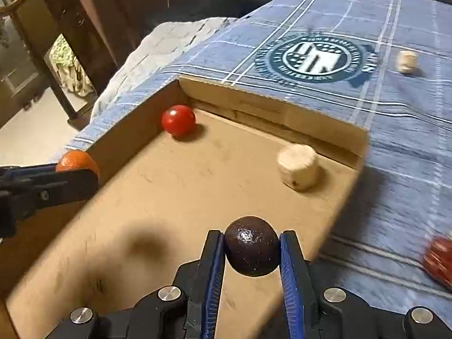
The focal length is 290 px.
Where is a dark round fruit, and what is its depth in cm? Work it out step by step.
Position in the image: (251, 241)
Opposite edges: (252, 216), (252, 276)
Span in the image = 276 − 216 = 60 px
Physical span ≈ 2.5 cm
Distance from the camera = focal length × physical span / span in the image = 290 × 2.5 / 60 = 12.1 cm
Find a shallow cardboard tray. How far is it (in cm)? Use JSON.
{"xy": [102, 252], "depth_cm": 19.6}
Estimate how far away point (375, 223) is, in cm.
18.1
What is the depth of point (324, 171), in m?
0.215
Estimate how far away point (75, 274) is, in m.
0.186
